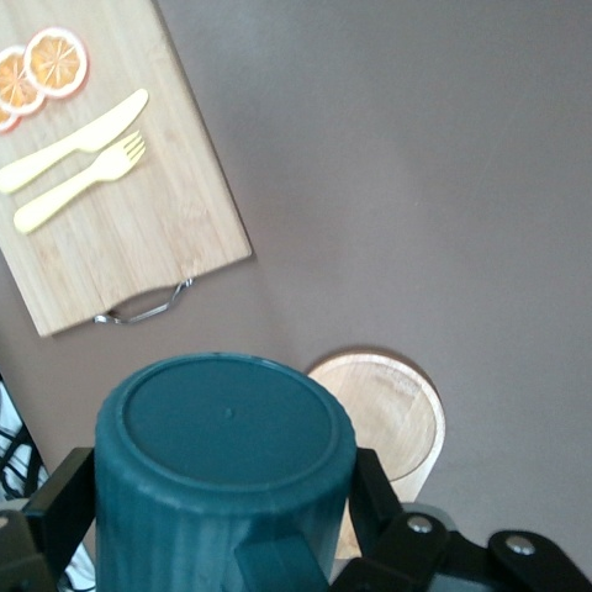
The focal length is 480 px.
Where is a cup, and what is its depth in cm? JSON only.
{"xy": [226, 450], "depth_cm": 12.2}
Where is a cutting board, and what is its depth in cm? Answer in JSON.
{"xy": [154, 228], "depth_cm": 43.5}
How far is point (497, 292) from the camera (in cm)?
39.5
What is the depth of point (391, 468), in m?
0.439
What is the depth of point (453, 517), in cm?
44.7
